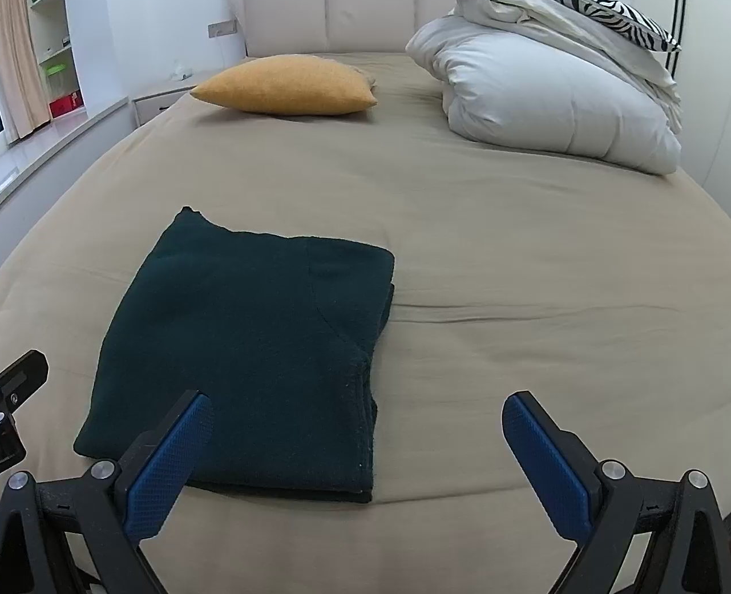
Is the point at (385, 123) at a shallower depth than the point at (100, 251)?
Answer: Nope.
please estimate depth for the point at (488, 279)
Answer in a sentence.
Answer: The point at (488, 279) sits about 32.4 cm away.
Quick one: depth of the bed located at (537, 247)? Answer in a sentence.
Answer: Its depth is about 36.5 cm.
